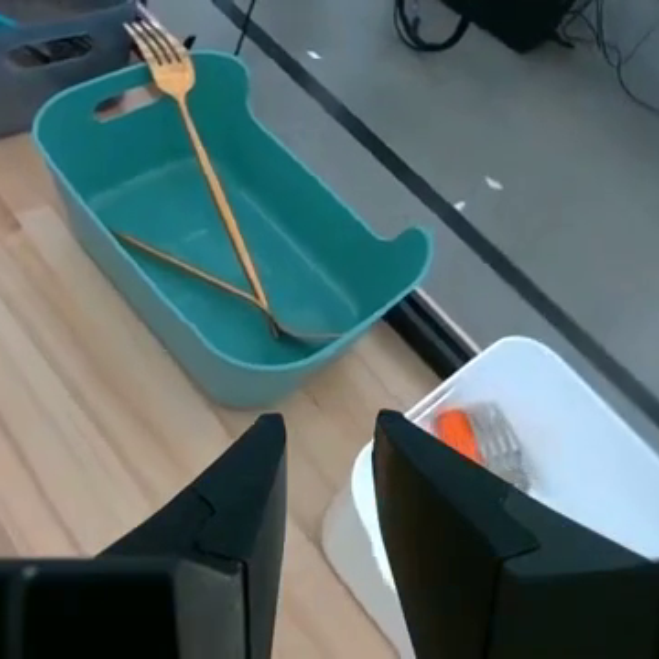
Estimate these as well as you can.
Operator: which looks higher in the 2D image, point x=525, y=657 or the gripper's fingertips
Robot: The gripper's fingertips are higher in the 2D image.
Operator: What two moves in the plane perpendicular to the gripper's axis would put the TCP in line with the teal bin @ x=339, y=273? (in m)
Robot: The alignment correction needed for the teal bin @ x=339, y=273 in the end effector's frame is 0.028 meters to the right and 0.043 meters down.
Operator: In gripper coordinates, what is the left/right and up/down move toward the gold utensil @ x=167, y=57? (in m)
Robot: In the end effector's frame, pointing the fingers straight at the gold utensil @ x=167, y=57 calls for a shift of 0.078 meters to the left and 0.086 meters up.
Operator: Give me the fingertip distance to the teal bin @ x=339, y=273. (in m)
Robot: Right now, the teal bin is 0.279 meters from the gripper tips.
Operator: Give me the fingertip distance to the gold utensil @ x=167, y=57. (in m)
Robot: Right now, the gold utensil @ x=167, y=57 is 0.315 meters from the gripper tips.
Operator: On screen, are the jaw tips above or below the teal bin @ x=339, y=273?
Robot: The jaw tips appear below the teal bin @ x=339, y=273 in the picture.
